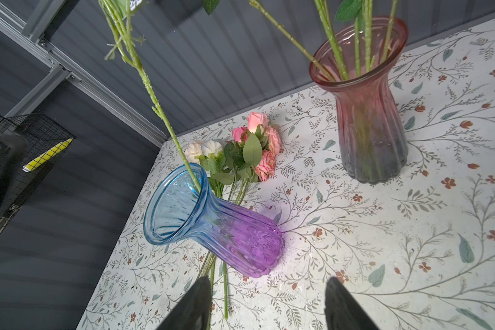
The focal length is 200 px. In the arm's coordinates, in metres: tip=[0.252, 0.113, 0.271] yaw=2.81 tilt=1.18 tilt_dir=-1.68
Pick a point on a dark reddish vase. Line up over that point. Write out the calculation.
Dark reddish vase: at (372, 134)
Spot straight below the gripper: (356, 320)
Gap right in the picture ≈ 0.089 m
Gap up in the picture ≈ 0.183 m
Picture right, in the arm's axes = (cos(yaw), sin(yaw)) = (cos(2.81), sin(2.81)) = (-0.946, 0.326)
Picture up, in the arm's axes = (-sin(yaw), cos(yaw)) = (-0.326, -0.946)
Move = gap right × picture right + gap up × picture up = 0.089 × (-0.946, 0.326) + 0.183 × (-0.326, -0.946) = (-0.144, -0.144) m
Goal = tip + move = (0.252, 0.113) + (-0.144, -0.144) = (0.108, -0.031) m
Length of the move = √((-0.144)² + (-0.144)²) = 0.204 m
Lined up before the move (within 0.02 m)? 0.204 ≥ 0.02, so no
